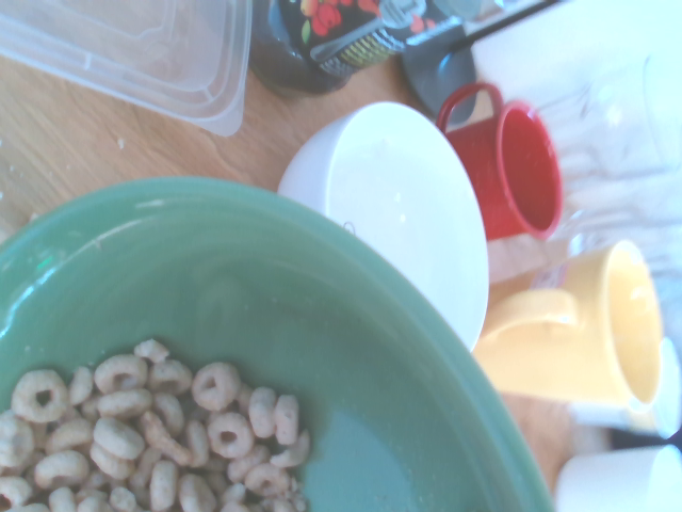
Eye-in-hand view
Prompt: Say whether the point at [375, 145] is located less than 840 millimetres from the camera that shot this.
Response: Yes

Prompt: Say the depth of the point at [261, 141]. In millimetres, please. A rough figure will do. Say it as you would aloud.
Response: Three hundred thirty-four millimetres

Prompt: Need the farther of the point at [294, 45] and the point at [602, 435] from the camera.
Response: The point at [602, 435]

Prompt: Compute the depth of the point at [638, 160] in camera coordinates. In millimetres, please. A rough figure will do. Say it as you would aloud.
Response: Five hundred fifty-six millimetres

Prompt: How much extra distance from the camera does the point at [579, 492] have compared with the point at [320, 79]? In millimetres, please. A rough figure will do. Say it as you would aloud.
Response: Two hundred seven millimetres

